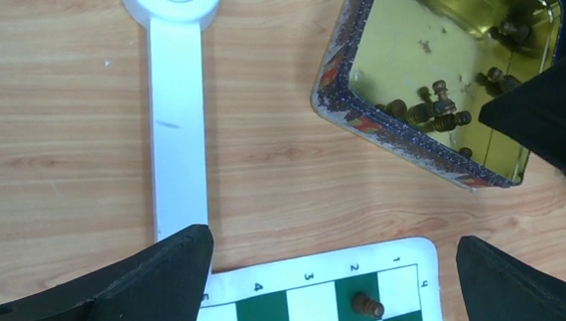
Question: Depth of the white stand seen at (178, 132) from the viewer? Give it in cm. Just the number.
Answer: 26.2

Question: the surface at (201, 102) vs the surface at (303, 100), which is further away
Answer: surface at (303, 100)

Question: Camera distance of the surface at (36, 83)? Give it in cm. Just the number.
Answer: 25.9

Question: Range to the surface at (120, 258)? Give it in cm. Just the number.
Answer: 26.2

